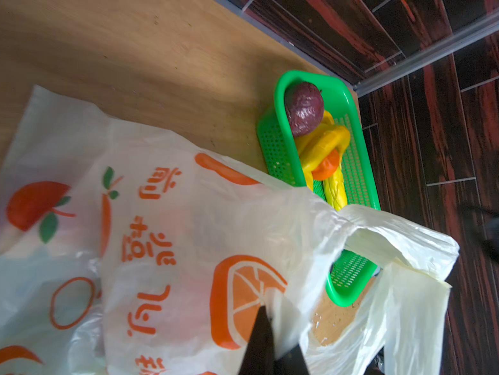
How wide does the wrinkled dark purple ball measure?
6 centimeters

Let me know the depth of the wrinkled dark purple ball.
32 centimeters

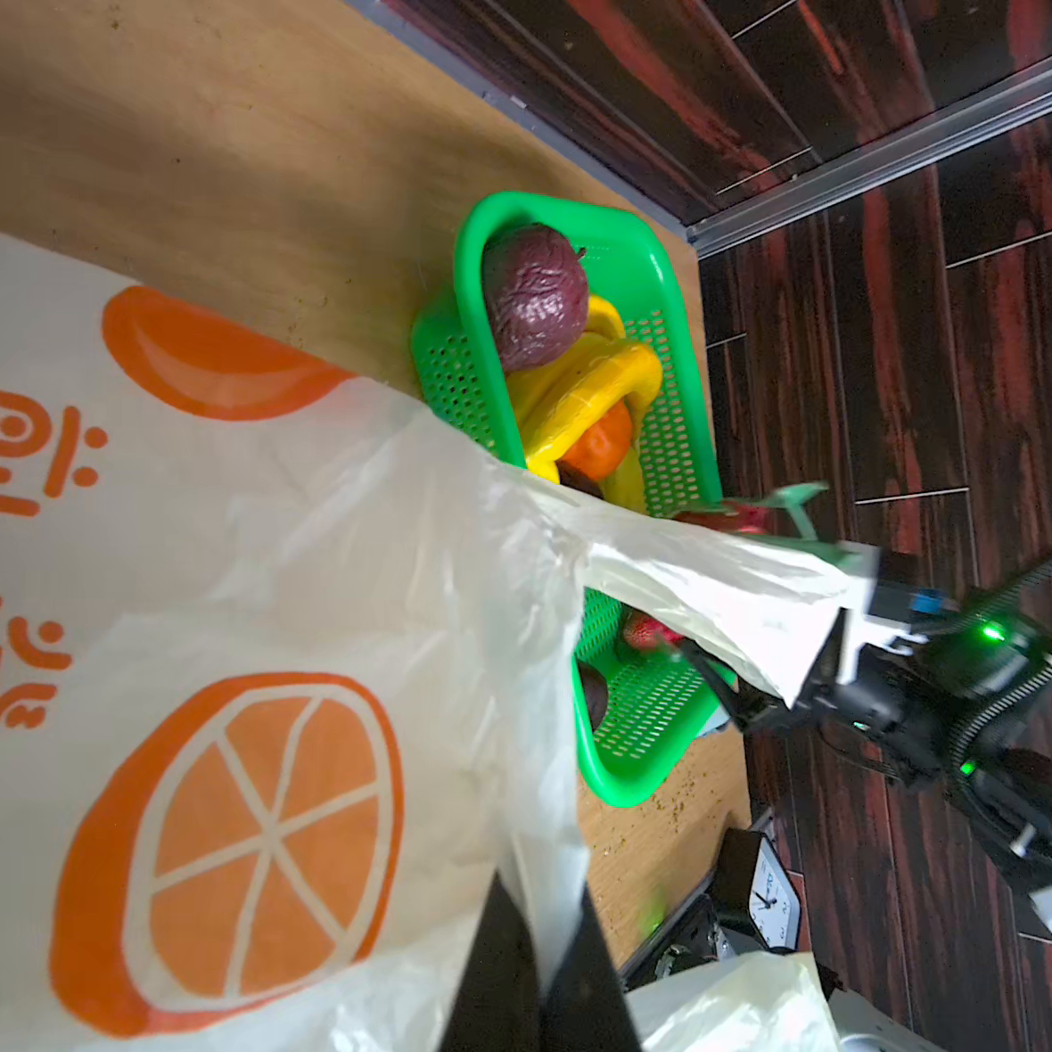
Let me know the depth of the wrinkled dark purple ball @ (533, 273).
33 centimeters

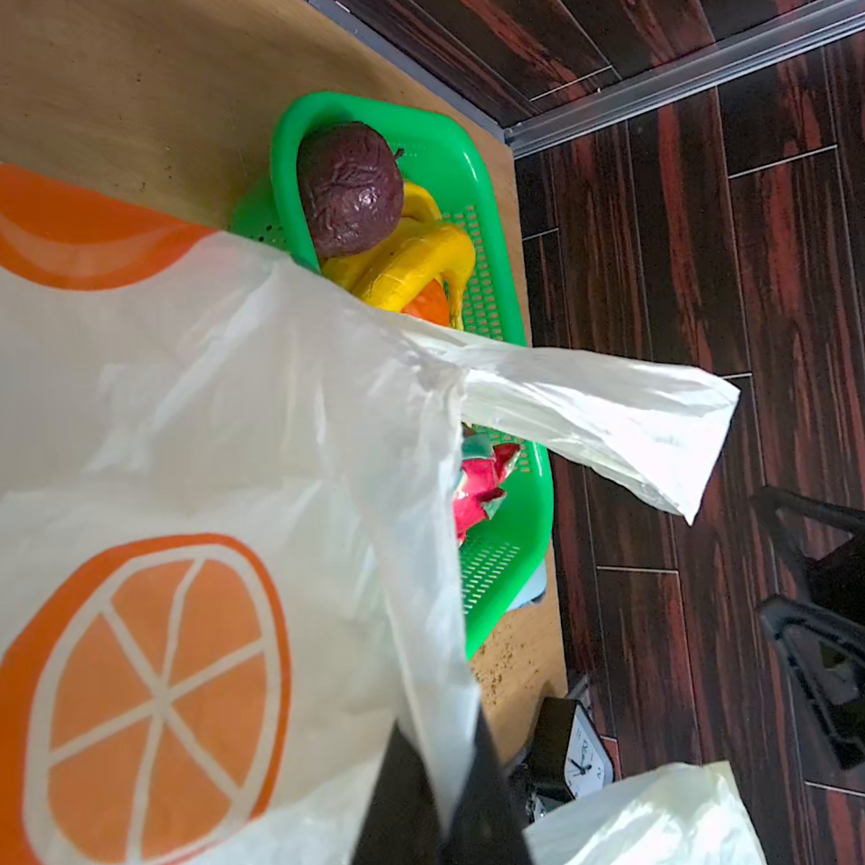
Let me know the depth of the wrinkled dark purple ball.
35 centimeters

